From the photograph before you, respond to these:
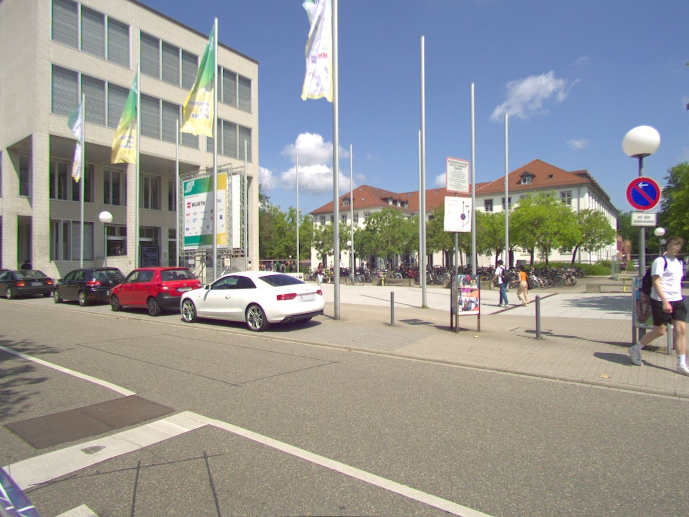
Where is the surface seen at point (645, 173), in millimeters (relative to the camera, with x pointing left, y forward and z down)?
(-5306, 7741, -1459)

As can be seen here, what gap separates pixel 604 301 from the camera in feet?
58.1

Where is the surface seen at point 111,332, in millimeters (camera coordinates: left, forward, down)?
(5475, 9935, 1689)

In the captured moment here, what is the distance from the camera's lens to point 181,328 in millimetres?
10696

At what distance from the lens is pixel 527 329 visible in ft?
34.1

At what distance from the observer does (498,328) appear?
1039 cm

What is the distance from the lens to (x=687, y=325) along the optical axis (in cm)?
609

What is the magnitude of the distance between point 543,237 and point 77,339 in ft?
99.6

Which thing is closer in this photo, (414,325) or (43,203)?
(414,325)

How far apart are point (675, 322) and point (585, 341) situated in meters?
2.08

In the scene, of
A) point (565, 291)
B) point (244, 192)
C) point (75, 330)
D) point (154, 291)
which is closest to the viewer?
point (75, 330)

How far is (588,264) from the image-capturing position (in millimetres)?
47039

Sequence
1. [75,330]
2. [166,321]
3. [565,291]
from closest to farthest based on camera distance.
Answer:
[75,330] < [166,321] < [565,291]

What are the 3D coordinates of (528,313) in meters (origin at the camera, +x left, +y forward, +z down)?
(-5.98, 14.20, 1.74)

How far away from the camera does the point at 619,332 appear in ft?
31.3

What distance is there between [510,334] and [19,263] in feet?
128

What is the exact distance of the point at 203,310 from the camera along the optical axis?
37.0ft

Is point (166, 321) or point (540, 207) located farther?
point (540, 207)

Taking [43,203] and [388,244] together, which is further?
[388,244]

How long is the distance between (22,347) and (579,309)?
51.2ft

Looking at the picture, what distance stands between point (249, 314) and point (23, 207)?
26.5 metres

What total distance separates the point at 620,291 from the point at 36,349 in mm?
25492

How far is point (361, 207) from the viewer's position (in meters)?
75.3
